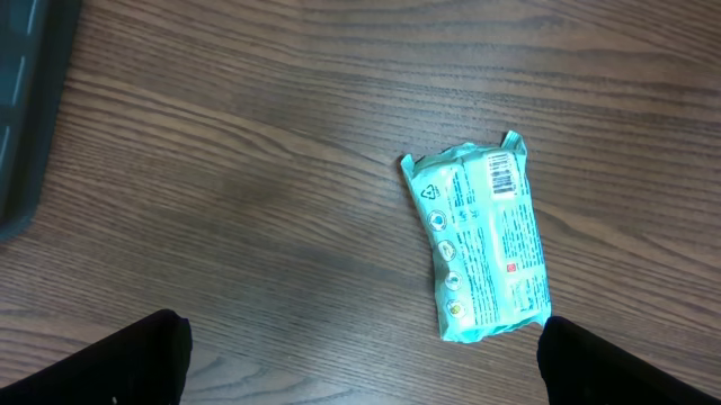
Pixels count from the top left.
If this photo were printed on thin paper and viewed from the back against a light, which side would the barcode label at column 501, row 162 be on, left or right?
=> left
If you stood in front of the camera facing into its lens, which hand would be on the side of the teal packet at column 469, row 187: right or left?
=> left
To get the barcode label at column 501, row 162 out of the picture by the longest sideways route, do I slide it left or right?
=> left
